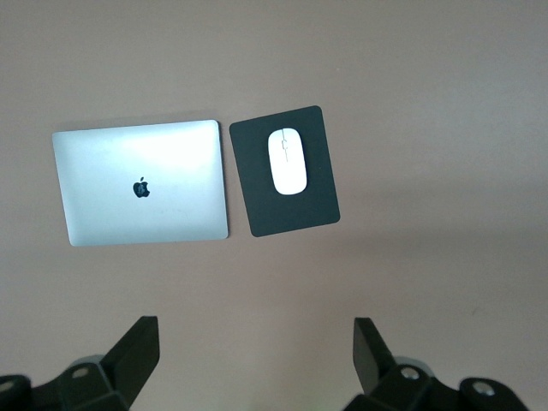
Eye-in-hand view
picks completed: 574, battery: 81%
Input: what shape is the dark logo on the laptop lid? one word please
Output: apple
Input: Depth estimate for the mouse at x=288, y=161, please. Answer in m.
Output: roughly 0.564 m
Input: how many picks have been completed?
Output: 574 picks have been completed.
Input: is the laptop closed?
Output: yes, the laptop is closed.
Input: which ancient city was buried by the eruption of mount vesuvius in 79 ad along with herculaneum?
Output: pompeii was buried along with herculaneum in that eruption.
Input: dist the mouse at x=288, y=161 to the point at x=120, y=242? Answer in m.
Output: roughly 0.347 m
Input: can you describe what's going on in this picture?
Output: a closed silver laptop sits on a plain, light-coloured surface, next to a dark mouse pad with a white mouse on it. two black gripper fingers poke in from the bottom corners, and nothing is being held.
